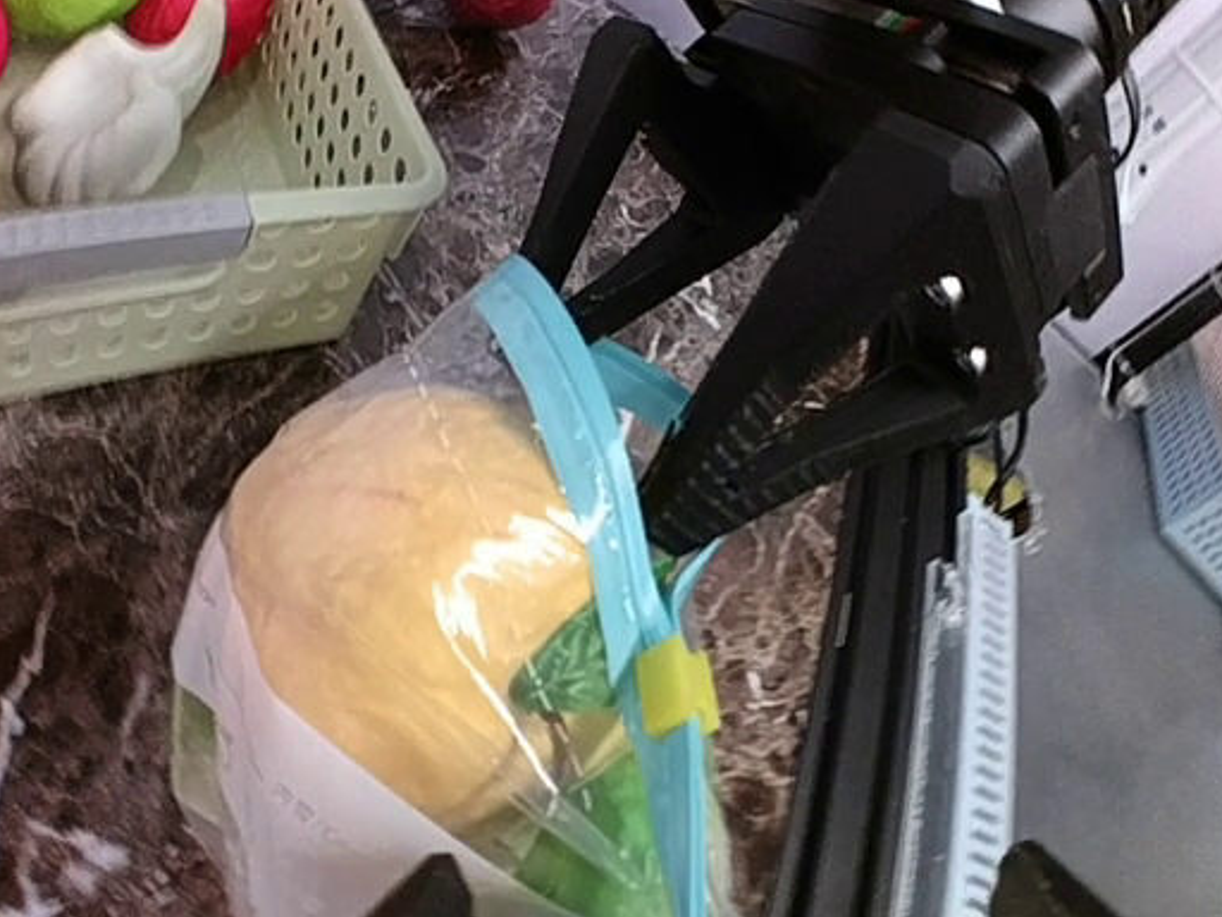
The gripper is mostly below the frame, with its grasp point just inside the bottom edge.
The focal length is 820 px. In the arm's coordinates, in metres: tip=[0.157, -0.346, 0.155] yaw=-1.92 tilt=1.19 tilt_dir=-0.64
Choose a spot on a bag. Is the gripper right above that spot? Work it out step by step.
Bag: pixel (433, 655)
Where the gripper would land: (659, 911)
Error right in the picture ≈ -0.039 m
Error up in the picture ≈ 0.027 m
Picture right, in the arm's axes = (cos(yaw), sin(yaw)) = (cos(-1.92), sin(-1.92)) = (-0.342, -0.940)
Picture up, in the arm's axes = (-sin(yaw), cos(yaw)) = (0.940, -0.342)
Move = error right × picture right + error up × picture up = -0.039 × (-0.342, -0.940) + 0.027 × (0.940, -0.342) = (0.039, 0.027) m
Target = tip + move = (0.157, -0.346) + (0.039, 0.027) = (0.196, -0.319) m
Distance to move = √(0.039² + 0.027²) = 0.047 m
Lined up (within 0.02 m)? 0.047 ≥ 0.02, so no
